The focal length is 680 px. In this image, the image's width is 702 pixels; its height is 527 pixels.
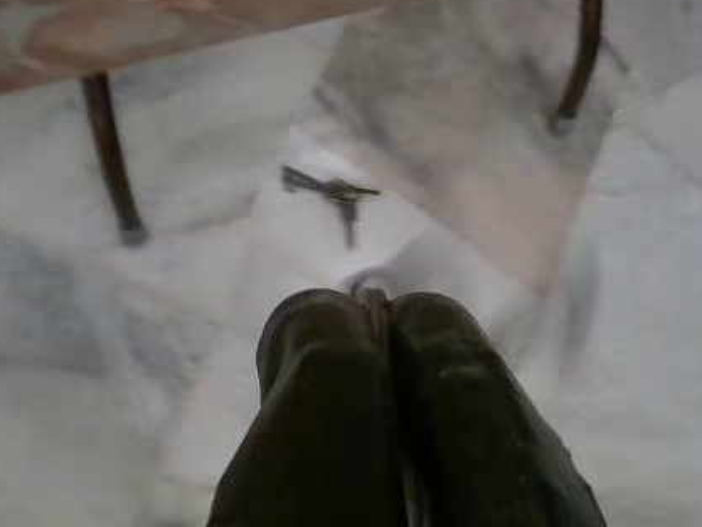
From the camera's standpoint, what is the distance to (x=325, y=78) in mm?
746

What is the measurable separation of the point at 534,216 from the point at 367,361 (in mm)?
709

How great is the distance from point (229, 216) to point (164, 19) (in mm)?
306

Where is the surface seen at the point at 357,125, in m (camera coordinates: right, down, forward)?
(0.007, -0.149, 0.740)

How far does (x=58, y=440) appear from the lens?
2.110 ft

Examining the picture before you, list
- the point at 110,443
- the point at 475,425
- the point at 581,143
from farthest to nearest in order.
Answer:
the point at 581,143
the point at 110,443
the point at 475,425

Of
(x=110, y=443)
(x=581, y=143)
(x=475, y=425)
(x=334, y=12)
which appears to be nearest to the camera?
(x=475, y=425)

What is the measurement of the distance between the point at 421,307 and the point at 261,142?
0.657m

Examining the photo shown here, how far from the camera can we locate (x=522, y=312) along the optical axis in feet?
2.378

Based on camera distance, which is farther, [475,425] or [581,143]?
[581,143]

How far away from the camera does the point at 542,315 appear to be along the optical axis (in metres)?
0.728

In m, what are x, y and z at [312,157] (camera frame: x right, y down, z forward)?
(-0.042, -0.112, 0.726)

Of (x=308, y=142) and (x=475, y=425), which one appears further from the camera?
(x=308, y=142)

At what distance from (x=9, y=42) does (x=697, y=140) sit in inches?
29.02

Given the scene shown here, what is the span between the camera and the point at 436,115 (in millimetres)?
754

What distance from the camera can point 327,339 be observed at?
0.240 ft

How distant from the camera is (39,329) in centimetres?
66.1

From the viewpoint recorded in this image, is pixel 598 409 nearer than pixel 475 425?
No

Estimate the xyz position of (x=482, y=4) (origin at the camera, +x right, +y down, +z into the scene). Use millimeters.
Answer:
(151, -299, 792)

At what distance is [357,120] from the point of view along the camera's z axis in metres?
0.741

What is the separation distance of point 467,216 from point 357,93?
0.179 meters

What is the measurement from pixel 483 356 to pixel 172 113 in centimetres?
69.6

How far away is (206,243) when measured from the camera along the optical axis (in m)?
0.695
